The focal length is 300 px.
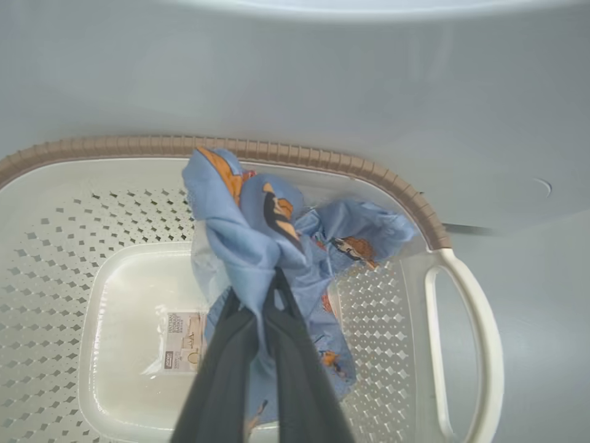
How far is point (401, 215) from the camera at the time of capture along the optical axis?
0.649 ft

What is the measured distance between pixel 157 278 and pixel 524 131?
0.917 ft

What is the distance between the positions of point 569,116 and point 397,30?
0.340 ft

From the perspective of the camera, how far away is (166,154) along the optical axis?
0.17m

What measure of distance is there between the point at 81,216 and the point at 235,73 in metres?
0.17

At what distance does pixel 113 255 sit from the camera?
0.842 ft

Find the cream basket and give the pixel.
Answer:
(109, 145)

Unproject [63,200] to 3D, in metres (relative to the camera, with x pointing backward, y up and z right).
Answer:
(-0.186, 0.014, -0.156)

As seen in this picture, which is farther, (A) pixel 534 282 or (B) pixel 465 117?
(A) pixel 534 282

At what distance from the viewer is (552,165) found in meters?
0.20

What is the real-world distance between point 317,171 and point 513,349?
14.51 inches

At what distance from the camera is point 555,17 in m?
0.11

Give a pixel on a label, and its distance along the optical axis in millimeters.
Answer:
(182, 347), 256 millimeters

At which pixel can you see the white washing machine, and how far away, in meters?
[232,74], 0.128 meters

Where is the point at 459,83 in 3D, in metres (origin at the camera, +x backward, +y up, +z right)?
(-0.134, 0.056, 0.067)

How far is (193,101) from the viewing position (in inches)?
5.64

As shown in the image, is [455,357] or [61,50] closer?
[61,50]

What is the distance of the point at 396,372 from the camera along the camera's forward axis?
21.0 cm

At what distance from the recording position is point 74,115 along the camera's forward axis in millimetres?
152
